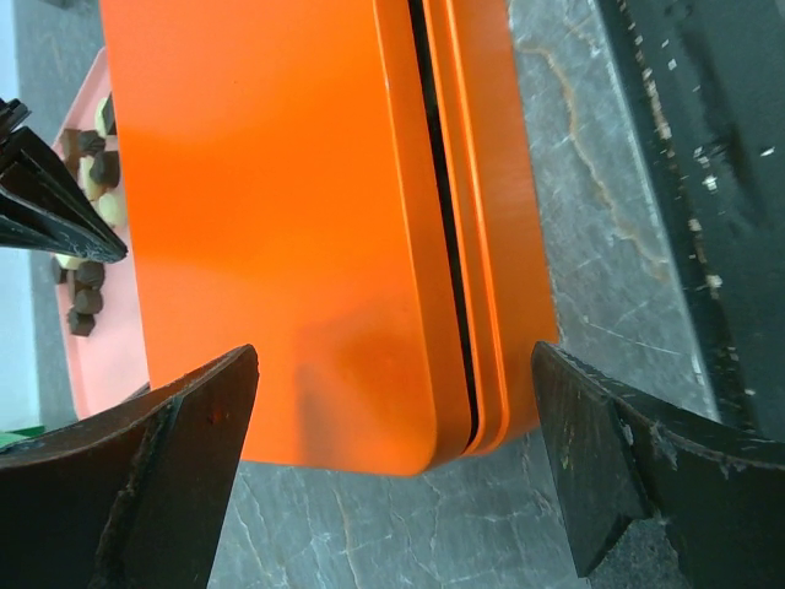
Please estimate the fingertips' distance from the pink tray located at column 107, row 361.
The fingertips are 40.5 centimeters from the pink tray located at column 107, row 361.
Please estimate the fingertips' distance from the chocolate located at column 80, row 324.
The fingertips are 43.8 centimeters from the chocolate located at column 80, row 324.
